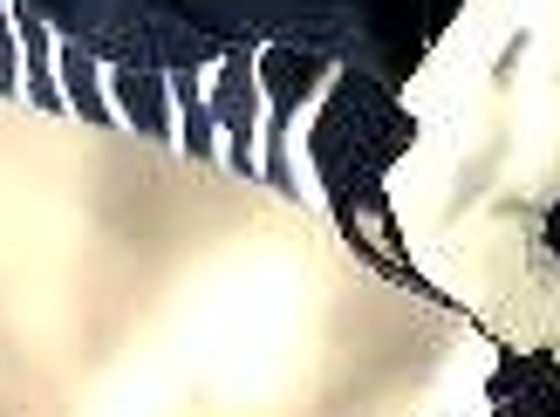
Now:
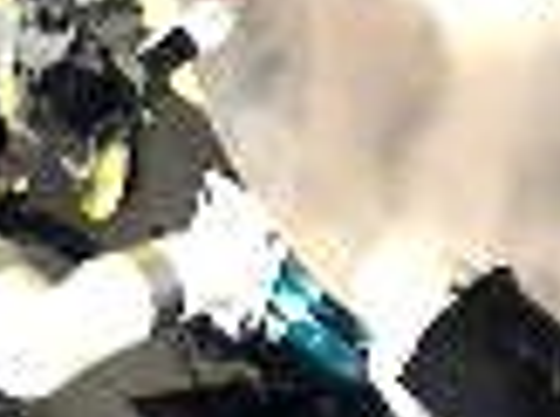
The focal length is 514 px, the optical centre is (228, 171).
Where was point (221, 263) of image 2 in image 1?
out of view
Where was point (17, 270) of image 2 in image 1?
out of view
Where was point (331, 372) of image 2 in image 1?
out of view
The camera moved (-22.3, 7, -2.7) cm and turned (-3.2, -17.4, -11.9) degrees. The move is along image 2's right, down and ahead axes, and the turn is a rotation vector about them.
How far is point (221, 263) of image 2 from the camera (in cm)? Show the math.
Match in image 1: out of view, so can't triangulate
Depth by eye ≈ 56.0 cm
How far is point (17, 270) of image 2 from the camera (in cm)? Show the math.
Match in image 1: out of view, so can't triangulate
Depth by eye ≈ 44.0 cm
